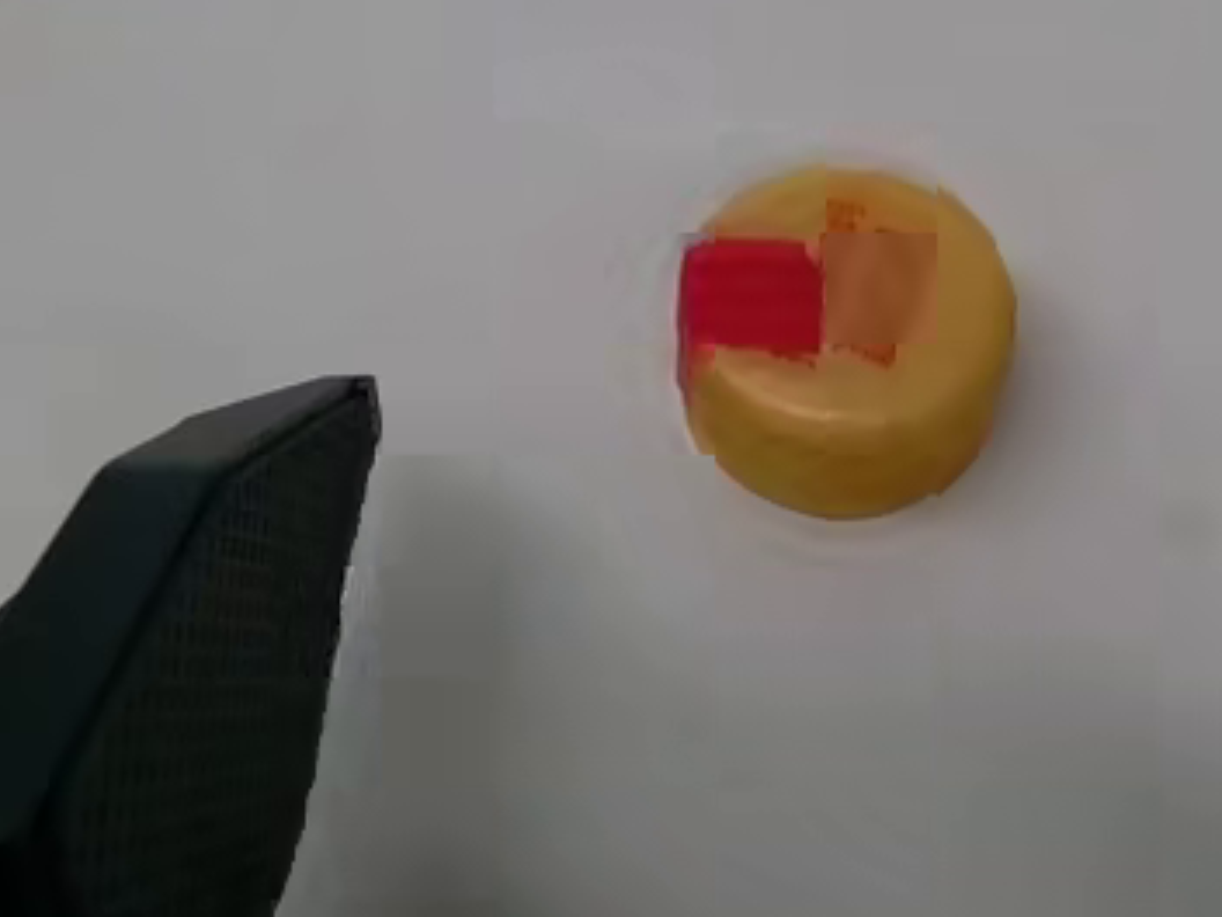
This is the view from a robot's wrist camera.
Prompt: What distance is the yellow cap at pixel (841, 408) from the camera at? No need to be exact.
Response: 4 in.

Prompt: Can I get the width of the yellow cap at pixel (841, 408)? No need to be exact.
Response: 1 in.

